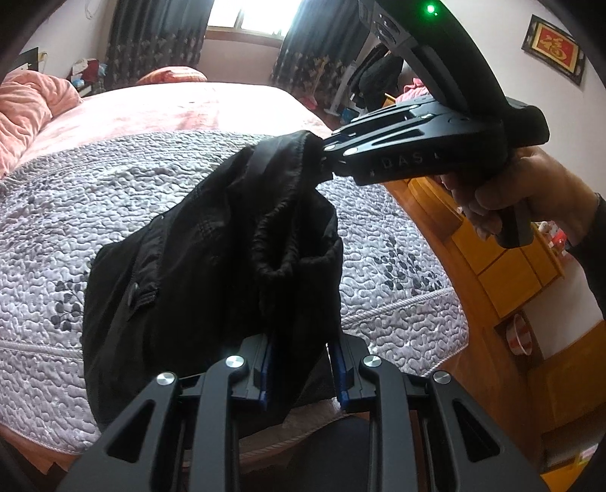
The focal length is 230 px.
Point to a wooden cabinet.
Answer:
(504, 261)

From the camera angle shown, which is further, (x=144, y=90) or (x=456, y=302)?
(x=144, y=90)

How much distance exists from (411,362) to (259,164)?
405 millimetres

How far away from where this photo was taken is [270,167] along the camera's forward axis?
12.6 centimetres

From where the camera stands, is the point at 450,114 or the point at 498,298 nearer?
the point at 450,114

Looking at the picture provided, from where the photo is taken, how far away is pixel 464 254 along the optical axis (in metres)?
1.399

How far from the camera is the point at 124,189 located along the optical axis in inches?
14.41

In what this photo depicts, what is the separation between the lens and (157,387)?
0.208 feet

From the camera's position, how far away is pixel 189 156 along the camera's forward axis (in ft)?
1.613

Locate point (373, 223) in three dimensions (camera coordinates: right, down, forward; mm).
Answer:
(174, -83, 549)

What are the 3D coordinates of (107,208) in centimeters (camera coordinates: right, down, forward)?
(-38.1, -9.6, 32.5)

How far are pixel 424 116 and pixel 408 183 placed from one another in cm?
197.6

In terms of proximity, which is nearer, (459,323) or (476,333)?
(459,323)

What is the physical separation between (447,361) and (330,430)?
30.8 cm

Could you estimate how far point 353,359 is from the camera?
91 mm

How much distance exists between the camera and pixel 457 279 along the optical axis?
4.199 ft

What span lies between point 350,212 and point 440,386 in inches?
20.00

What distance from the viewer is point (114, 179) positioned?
0.367m
